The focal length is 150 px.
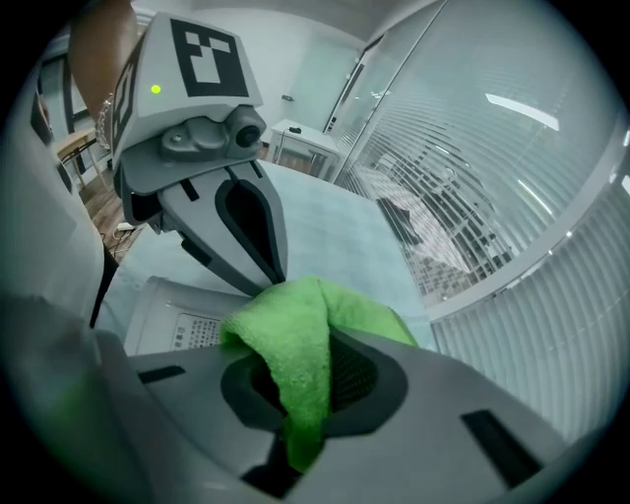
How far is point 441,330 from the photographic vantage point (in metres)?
0.276

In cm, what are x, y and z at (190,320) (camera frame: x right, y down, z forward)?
(-15.2, 8.2, 13.7)

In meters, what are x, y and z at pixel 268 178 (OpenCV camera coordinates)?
(-0.044, -0.067, 0.123)

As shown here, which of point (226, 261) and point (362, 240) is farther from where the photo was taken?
point (362, 240)

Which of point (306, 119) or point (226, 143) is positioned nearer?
point (226, 143)

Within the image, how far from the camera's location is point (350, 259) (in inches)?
12.17

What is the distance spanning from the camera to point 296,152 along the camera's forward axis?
230.1cm

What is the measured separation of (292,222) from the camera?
307mm

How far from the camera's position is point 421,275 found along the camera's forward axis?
358 mm

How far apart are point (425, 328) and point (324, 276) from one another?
0.885 ft

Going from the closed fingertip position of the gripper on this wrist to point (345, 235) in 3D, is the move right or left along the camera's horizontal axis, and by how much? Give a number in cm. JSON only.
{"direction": "right", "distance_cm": 7.3}

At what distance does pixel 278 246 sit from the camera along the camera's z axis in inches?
4.69

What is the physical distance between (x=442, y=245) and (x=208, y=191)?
46.4 centimetres

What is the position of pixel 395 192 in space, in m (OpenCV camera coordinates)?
(0.310, -0.238, 0.530)

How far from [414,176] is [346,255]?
1.373 ft

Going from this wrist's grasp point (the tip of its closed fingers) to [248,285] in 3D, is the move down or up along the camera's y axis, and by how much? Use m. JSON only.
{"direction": "up", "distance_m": 0.029}

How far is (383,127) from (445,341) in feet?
3.319

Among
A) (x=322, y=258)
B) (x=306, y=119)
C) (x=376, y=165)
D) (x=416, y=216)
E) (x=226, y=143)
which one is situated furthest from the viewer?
(x=306, y=119)

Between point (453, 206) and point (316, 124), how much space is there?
2.874m

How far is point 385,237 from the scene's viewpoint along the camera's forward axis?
1.411ft

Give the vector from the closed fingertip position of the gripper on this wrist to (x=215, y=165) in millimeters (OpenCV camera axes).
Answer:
(-60, -109, -29)

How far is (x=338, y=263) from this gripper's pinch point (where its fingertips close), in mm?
191

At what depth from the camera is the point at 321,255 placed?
11.14 inches

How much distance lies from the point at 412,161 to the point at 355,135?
68.5 cm

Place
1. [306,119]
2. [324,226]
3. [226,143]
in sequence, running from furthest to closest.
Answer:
1. [306,119]
2. [324,226]
3. [226,143]

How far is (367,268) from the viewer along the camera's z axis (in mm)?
314

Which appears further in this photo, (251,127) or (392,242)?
(392,242)
